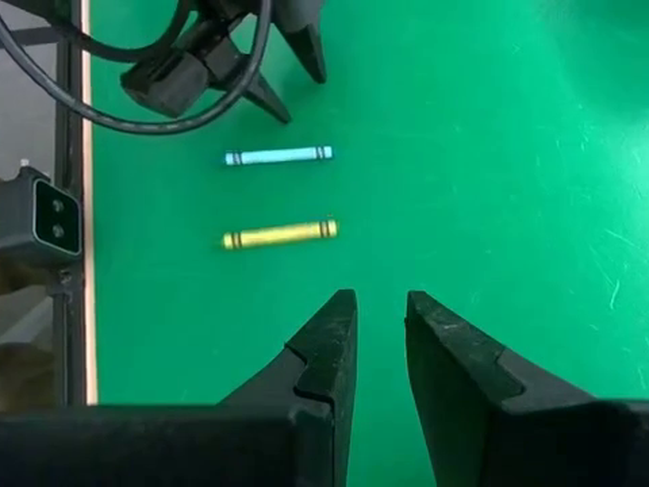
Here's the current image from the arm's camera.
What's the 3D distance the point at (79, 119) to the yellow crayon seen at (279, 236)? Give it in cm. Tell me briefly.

18.5 cm

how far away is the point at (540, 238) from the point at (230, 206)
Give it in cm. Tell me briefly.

I get 22.1 cm.

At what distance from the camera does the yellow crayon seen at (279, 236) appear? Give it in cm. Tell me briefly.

The yellow crayon seen at (279, 236) sits about 30.8 cm away.

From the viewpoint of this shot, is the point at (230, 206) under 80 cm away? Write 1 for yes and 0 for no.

1

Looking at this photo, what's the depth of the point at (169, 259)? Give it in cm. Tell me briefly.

It's about 30.8 cm away.

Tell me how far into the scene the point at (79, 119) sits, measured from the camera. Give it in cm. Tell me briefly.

Maybe 34.6 cm.

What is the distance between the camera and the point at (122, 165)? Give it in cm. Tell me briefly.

Depth: 33.2 cm.

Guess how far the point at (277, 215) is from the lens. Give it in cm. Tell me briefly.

Its depth is about 31.5 cm.

